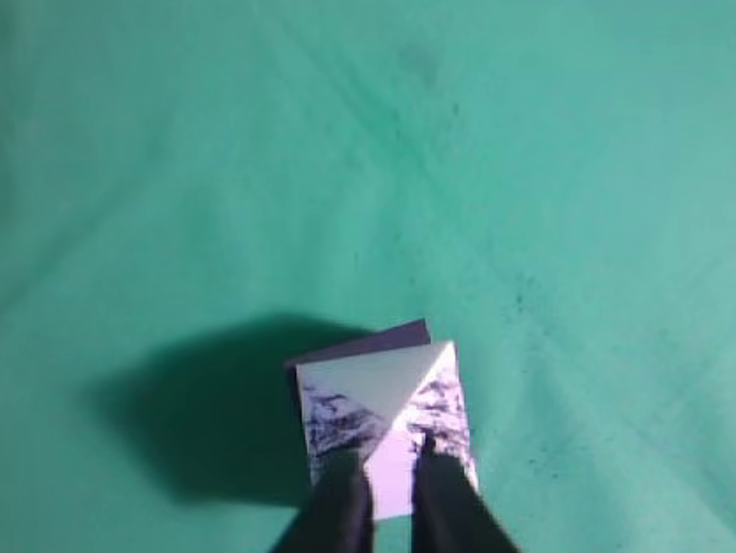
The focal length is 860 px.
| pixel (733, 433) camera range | 38 cm. |
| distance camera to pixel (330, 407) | 30 cm. |
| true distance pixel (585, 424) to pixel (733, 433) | 7 cm. |
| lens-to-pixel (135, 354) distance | 38 cm. |
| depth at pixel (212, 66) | 41 cm. |
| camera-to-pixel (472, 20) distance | 42 cm. |
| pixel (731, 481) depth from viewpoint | 38 cm. |
